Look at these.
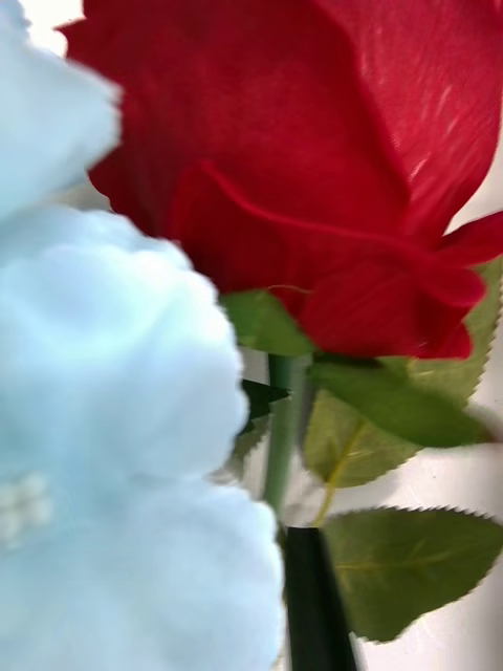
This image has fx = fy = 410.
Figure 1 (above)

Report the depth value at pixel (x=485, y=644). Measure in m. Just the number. 0.128
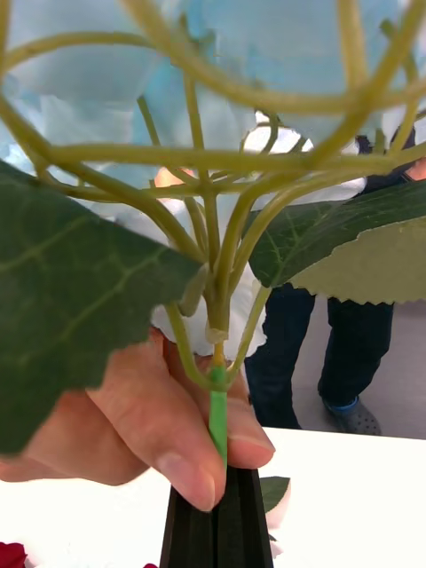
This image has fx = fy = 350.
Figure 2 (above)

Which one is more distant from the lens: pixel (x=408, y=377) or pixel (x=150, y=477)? pixel (x=408, y=377)
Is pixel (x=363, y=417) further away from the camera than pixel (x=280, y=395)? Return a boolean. True
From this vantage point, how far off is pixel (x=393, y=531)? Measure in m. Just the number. 0.378
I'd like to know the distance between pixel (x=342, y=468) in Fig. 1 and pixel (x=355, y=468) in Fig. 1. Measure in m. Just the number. 0.004
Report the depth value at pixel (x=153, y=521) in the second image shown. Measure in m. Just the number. 0.426
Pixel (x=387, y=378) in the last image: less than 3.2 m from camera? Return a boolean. True
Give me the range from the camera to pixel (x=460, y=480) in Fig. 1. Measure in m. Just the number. 0.125
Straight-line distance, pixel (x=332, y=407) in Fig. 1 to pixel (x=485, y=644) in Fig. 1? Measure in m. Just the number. 0.092
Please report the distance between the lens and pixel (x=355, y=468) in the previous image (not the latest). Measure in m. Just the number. 0.121
